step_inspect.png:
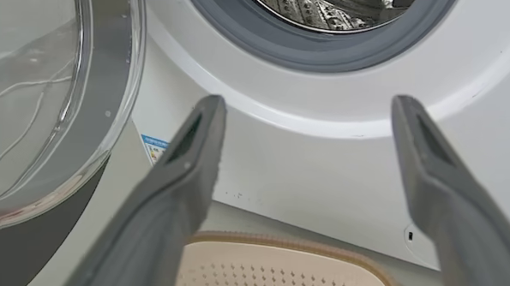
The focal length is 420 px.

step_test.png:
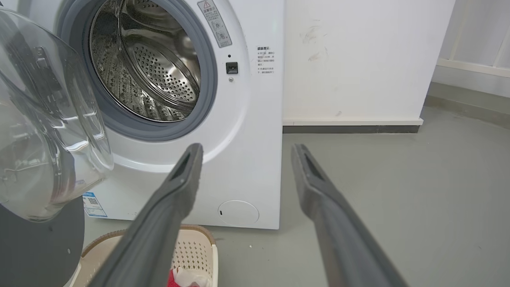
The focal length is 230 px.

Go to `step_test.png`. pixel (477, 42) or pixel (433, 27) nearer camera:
pixel (433, 27)
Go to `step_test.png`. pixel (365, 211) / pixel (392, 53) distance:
64.1 cm
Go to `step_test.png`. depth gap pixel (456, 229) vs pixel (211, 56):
24.1 cm
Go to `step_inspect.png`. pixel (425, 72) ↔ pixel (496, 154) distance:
11.1 cm
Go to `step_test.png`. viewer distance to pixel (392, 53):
92.2 cm
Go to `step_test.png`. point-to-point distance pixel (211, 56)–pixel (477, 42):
144.9 cm
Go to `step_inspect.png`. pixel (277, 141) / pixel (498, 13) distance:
31.1 cm
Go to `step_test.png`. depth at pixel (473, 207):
71.9 cm
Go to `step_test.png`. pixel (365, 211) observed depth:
72.9 cm
